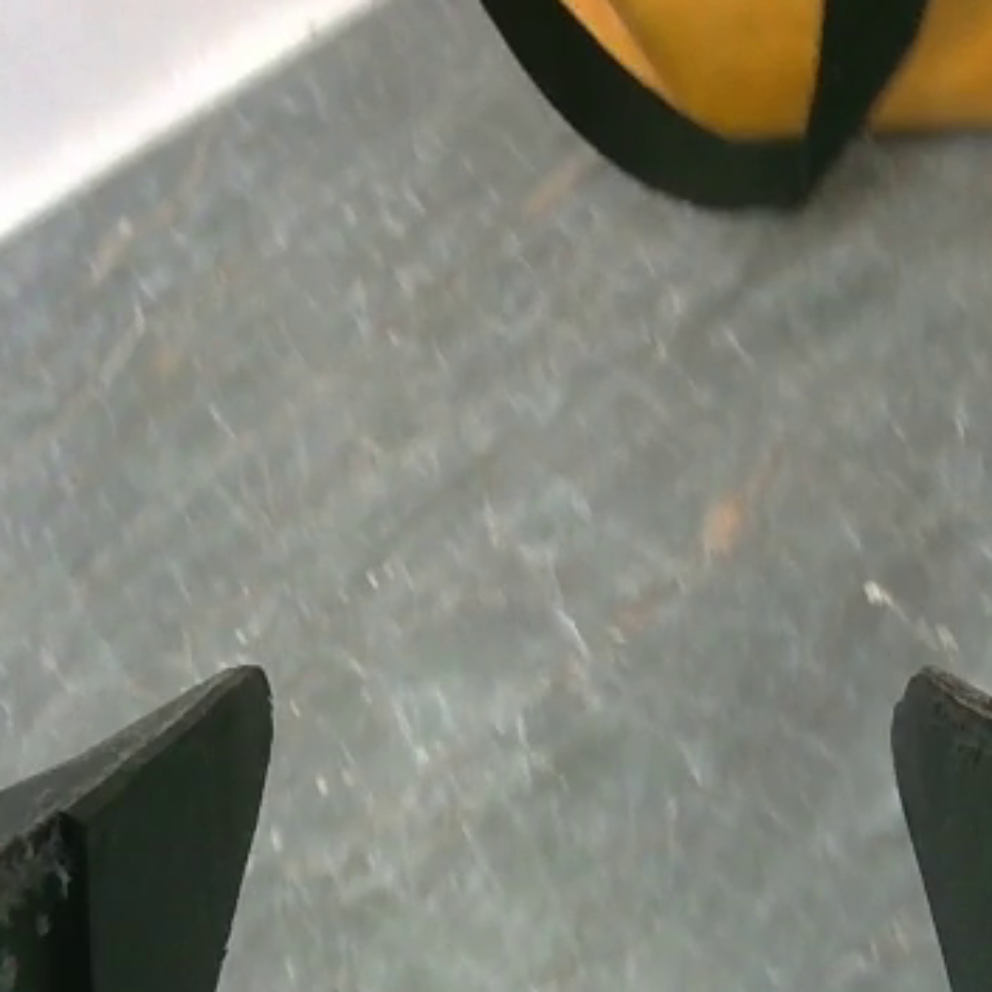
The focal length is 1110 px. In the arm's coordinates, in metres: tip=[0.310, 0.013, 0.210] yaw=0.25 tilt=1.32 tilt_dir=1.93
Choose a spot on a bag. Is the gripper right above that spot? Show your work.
Bag: at (739, 26)
Going straight down, the gripper lands at: (847, 876)
Gap right in the picture ≈ 0.009 m, ignoring height (the point only appears left of the landing spot because of the viewpoint)
Gap up in the picture ≈ 0.238 m
Picture right, in the arm's axes = (cos(yaw), sin(yaw)) = (cos(0.25), sin(0.25)) = (0.969, 0.247)
Picture up, in the arm's axes = (-sin(yaw), cos(yaw)) = (-0.247, 0.969)
Move = gap right * picture right + gap up * picture up = 0.009 * (0.969, 0.247) + 0.238 * (-0.247, 0.969) = (-0.050, 0.233) m
New position = tip + move = (0.310, 0.013) + (-0.050, 0.233) = (0.260, 0.246) m
Distance to move = sqrt((-0.050)^2 + 0.233^2) = 0.238 m
Lined up (within 0.02 m)? 0.238 >= 0.02, so no
